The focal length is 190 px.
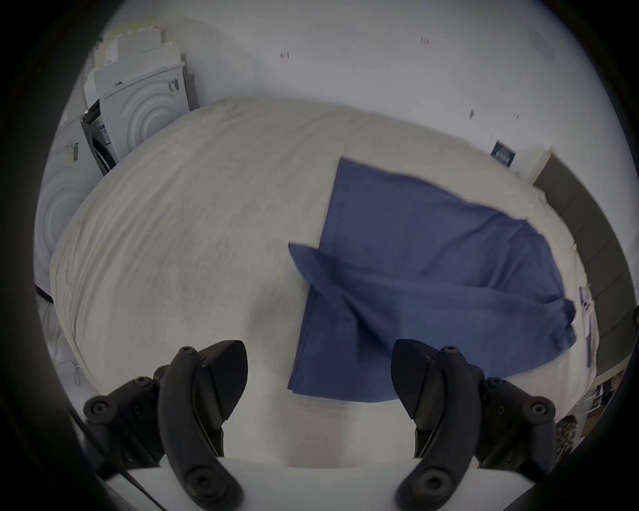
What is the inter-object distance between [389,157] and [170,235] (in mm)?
435

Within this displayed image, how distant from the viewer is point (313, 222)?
237mm

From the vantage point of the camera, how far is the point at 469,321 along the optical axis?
17.5cm

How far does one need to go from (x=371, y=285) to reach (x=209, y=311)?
0.563 feet

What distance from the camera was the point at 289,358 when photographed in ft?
0.494

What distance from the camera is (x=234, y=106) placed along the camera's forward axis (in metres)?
0.610

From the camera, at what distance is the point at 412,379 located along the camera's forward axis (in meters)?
0.073

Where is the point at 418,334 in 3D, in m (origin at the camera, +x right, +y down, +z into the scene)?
(0.102, 0.081, 0.167)

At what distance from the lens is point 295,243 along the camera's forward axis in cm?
21.7

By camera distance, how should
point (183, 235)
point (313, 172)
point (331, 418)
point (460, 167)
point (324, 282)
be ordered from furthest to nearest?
1. point (460, 167)
2. point (313, 172)
3. point (183, 235)
4. point (324, 282)
5. point (331, 418)

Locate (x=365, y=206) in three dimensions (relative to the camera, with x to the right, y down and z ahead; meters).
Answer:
(0.065, -0.071, 0.259)

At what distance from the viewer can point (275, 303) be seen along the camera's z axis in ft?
0.585

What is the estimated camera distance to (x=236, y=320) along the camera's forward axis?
0.165 m

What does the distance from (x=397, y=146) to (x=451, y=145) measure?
1.238ft

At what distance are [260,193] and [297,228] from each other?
9.0 centimetres

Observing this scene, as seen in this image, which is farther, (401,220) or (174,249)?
(401,220)

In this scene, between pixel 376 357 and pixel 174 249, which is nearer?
pixel 376 357

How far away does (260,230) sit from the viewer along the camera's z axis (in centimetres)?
22.5

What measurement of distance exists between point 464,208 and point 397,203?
156 mm

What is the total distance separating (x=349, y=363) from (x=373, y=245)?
137 millimetres

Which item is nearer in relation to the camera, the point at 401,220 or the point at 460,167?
the point at 401,220

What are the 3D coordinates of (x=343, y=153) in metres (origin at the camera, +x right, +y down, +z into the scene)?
(0.048, -0.211, 0.349)

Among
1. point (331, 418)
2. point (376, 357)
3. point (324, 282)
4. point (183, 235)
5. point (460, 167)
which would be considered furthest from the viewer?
point (460, 167)
